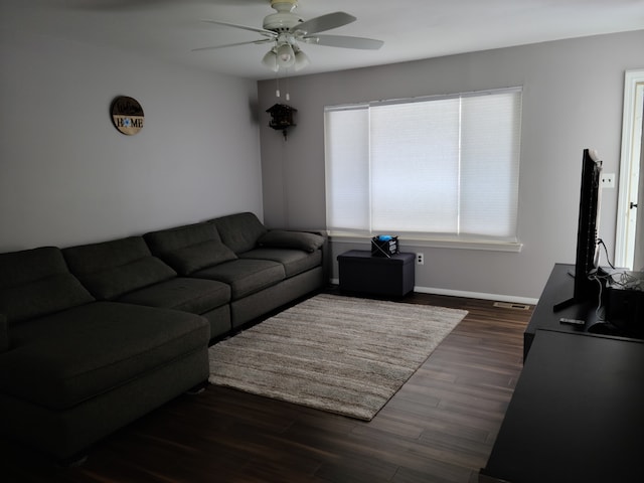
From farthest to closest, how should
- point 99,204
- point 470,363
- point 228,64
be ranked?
point 228,64 > point 99,204 > point 470,363

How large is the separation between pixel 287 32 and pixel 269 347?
2247 mm

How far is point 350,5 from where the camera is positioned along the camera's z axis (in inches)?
125

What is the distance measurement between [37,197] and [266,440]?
99.8 inches

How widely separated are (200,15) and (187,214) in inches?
87.7

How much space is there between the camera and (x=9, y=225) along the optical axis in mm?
3553

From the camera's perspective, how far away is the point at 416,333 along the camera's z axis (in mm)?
4062

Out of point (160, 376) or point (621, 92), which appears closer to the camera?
point (160, 376)

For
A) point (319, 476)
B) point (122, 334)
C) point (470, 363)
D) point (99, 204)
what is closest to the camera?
point (319, 476)

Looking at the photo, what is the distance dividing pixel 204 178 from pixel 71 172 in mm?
1529

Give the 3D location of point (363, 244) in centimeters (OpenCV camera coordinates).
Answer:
(47, 3, 561)

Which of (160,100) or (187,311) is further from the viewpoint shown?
(160,100)

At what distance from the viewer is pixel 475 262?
501 cm

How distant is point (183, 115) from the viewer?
16.4 feet

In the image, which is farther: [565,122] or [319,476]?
[565,122]

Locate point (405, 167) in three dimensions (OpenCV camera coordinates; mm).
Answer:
(870, -775, 5234)

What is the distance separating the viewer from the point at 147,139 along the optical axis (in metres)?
4.59

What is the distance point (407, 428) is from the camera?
8.75 ft

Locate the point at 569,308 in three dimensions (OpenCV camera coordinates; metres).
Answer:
(1.18, 0.32, 2.39)

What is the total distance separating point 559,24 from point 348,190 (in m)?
2.59

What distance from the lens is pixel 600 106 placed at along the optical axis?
4281mm

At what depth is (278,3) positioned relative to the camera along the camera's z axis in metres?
3.00

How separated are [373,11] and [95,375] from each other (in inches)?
109
